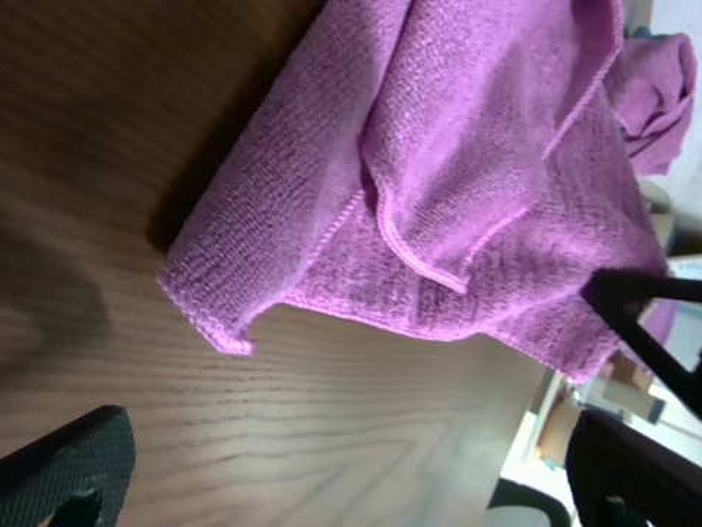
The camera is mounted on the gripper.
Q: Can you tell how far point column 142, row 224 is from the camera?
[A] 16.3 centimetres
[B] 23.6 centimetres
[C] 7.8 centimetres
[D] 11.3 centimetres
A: [D] 11.3 centimetres
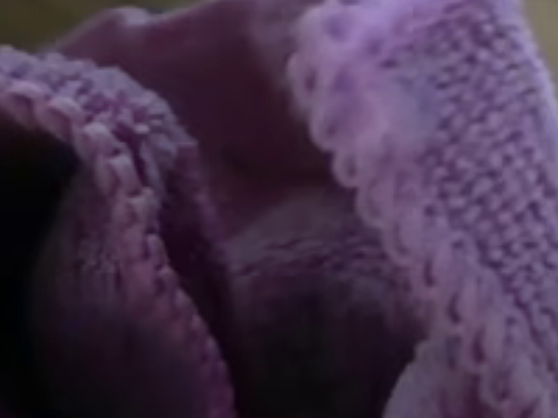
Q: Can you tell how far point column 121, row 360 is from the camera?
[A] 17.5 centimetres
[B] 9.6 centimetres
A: [B] 9.6 centimetres
